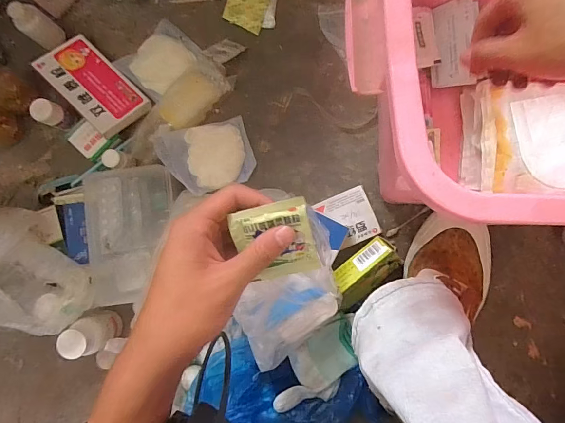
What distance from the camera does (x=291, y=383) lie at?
468 mm

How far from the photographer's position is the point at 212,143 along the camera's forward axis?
50.2cm

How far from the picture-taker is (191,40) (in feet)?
1.713

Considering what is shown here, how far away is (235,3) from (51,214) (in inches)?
15.33

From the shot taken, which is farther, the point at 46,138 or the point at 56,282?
the point at 46,138

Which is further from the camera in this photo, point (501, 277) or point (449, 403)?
point (501, 277)

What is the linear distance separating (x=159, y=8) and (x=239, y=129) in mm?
219

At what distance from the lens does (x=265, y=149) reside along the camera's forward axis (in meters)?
0.517

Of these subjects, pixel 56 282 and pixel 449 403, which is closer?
pixel 449 403

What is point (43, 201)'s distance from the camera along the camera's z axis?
508mm

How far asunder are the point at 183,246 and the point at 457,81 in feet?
1.326

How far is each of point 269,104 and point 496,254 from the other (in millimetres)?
381

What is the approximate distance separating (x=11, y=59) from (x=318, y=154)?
48.2 centimetres

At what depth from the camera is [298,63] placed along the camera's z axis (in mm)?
519

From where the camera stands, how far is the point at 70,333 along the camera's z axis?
43.8 centimetres

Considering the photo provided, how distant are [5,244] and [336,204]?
15.45 inches

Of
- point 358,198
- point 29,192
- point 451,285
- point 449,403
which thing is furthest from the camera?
point 29,192

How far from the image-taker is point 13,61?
0.545 metres

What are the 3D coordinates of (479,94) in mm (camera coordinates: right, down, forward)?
(241, -144, 435)

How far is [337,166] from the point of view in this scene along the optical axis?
515 millimetres

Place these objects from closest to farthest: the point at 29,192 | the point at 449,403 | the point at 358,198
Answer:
the point at 449,403, the point at 358,198, the point at 29,192

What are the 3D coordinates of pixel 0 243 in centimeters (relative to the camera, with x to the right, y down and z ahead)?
(-31.0, 3.5, 40.2)

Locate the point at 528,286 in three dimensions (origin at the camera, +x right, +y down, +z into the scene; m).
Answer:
(0.335, 0.101, 0.487)
